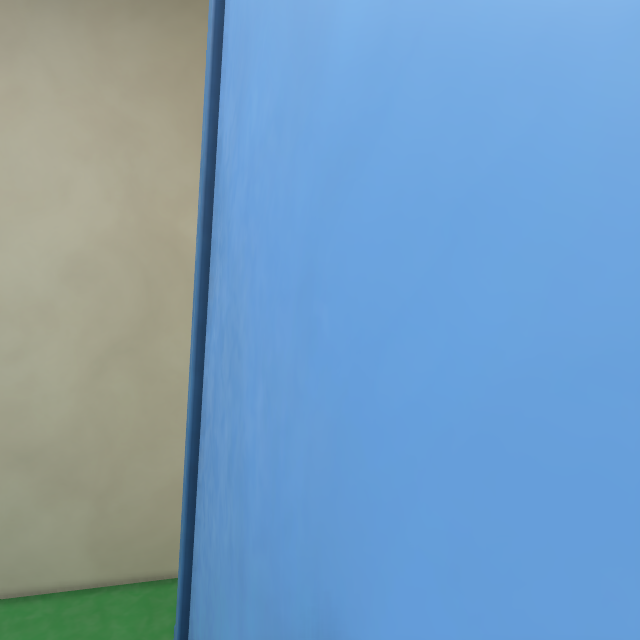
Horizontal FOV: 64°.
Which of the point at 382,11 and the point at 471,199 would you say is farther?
the point at 382,11

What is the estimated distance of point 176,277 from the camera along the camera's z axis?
5.101 feet

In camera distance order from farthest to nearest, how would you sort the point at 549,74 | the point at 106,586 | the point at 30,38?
1. the point at 106,586
2. the point at 30,38
3. the point at 549,74

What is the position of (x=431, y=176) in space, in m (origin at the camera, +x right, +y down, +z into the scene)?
(0.032, -0.041, 0.146)

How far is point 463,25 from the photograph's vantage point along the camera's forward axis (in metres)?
0.133

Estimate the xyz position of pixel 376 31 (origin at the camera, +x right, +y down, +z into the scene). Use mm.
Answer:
(20, -105, 186)

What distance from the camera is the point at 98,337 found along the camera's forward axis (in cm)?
151.2

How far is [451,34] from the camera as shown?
0.139 m

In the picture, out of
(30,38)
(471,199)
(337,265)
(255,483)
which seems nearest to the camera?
(471,199)

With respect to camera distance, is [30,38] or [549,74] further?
[30,38]

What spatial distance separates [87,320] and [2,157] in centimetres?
48.3

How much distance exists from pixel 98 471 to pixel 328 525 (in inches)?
61.86

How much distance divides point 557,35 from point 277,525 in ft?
0.865

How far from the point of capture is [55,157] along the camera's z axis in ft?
4.602

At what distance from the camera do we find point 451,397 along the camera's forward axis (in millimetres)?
132

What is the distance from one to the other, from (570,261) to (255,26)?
39.7cm

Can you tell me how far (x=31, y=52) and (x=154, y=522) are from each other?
1.411 metres

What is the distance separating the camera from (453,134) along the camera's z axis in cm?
13.6

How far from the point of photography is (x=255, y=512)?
34.3cm

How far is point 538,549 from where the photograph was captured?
102 millimetres

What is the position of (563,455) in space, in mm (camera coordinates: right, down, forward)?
(46, 26, 97)

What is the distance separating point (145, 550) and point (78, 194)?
1.128 metres

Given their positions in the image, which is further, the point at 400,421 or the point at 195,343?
the point at 195,343
